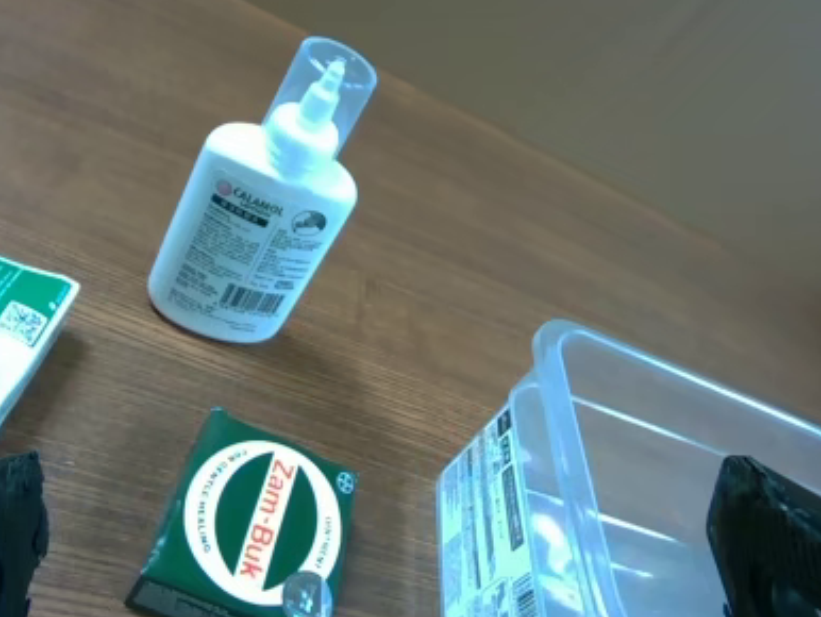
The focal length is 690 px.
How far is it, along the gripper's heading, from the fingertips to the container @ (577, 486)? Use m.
0.09 m in the pointing direction.
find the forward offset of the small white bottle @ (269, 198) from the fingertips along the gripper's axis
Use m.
About 0.17 m.
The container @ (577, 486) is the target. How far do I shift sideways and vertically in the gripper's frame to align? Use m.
To center the container @ (577, 486) on the tool axis, the gripper moves 0.06 m to the right and 0.09 m down.
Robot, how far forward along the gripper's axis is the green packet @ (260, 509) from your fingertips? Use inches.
The green packet @ (260, 509): 4 in.
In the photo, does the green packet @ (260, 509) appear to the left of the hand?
Yes.
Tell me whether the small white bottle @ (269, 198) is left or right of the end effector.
Left!
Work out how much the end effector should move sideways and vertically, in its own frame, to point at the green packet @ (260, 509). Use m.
It's 0.04 m to the left and 0.11 m down.
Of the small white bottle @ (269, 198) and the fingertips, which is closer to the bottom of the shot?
The fingertips are nearer the bottom of the shot than the small white bottle @ (269, 198).
